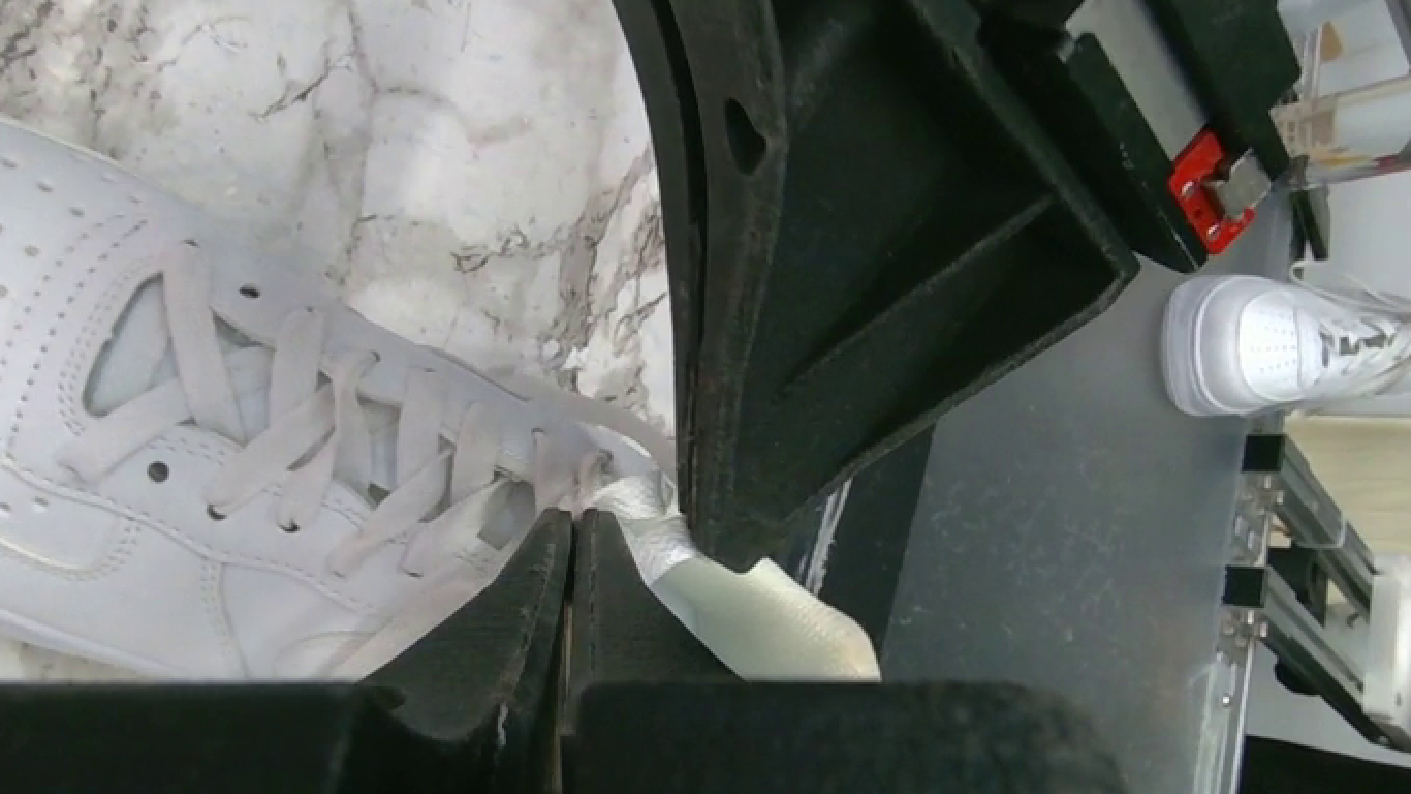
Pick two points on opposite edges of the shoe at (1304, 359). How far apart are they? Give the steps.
Physical span ≈ 8.8 cm
Edge pixels: (1304, 284), (1304, 406)
Span in pixels = 406 - 284 = 122 px
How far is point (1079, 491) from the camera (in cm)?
53.4
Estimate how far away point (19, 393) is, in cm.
16.0
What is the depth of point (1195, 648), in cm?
63.4
